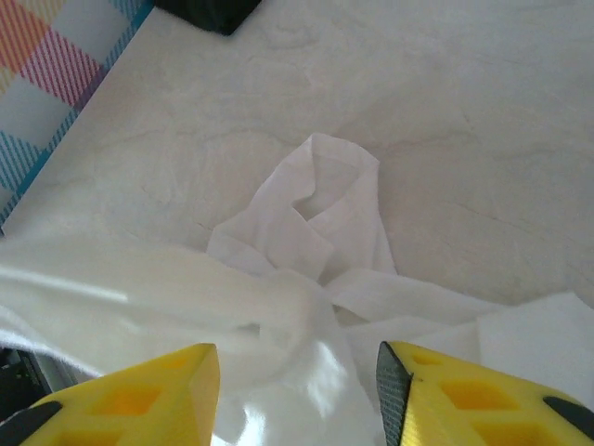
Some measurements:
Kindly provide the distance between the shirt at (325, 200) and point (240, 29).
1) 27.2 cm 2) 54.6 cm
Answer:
1)
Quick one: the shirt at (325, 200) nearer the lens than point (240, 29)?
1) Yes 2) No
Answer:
1)
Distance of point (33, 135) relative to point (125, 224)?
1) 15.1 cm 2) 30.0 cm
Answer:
2)
